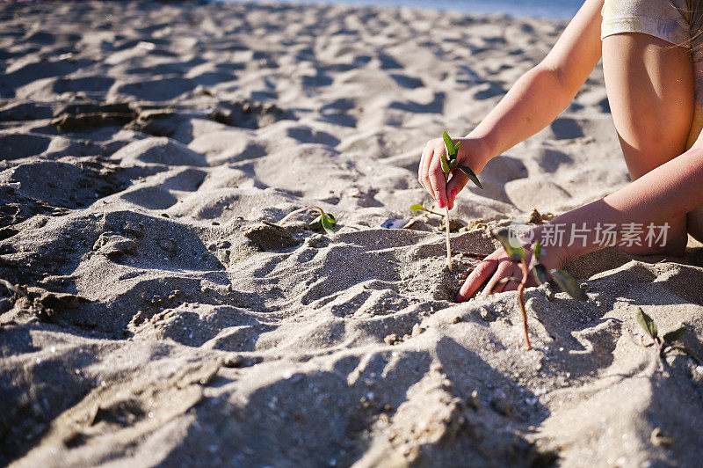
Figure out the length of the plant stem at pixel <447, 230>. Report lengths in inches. 5.5 inches
